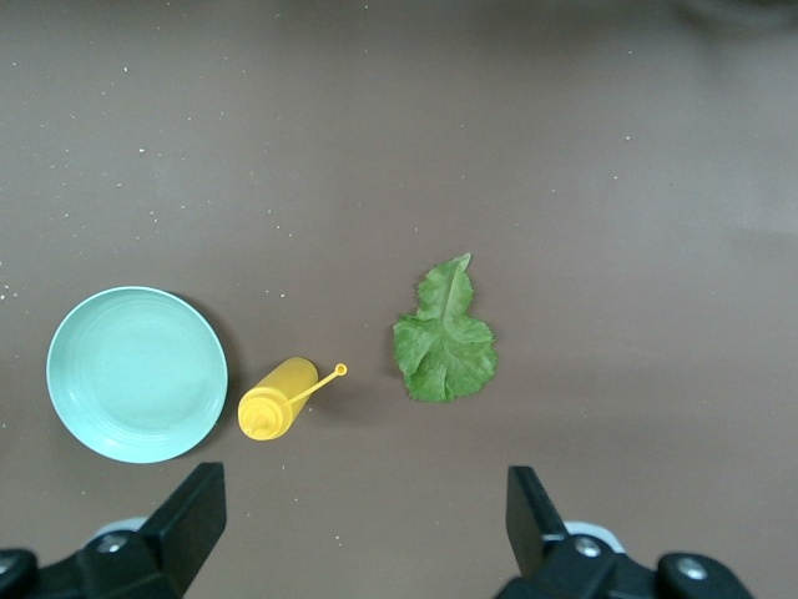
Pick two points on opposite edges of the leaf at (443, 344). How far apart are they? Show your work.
Real size ≈ 13.7 cm
Edge pixels: (425, 280), (458, 397)
Apparent size = sqrt((458 - 425)^2 + (397 - 280)^2) = 122 px
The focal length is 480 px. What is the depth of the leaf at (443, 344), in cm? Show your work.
Distance = focal length * real size / apparent size = 480 * 13.7 / 122 = 53.9 cm
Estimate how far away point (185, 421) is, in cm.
54.5
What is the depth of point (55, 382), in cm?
53.0
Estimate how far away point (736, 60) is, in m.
0.519
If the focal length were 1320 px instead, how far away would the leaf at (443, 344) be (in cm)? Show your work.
Distance = focal length * real size / apparent size = 1320 * 13.7 / 122 = 148.2 cm
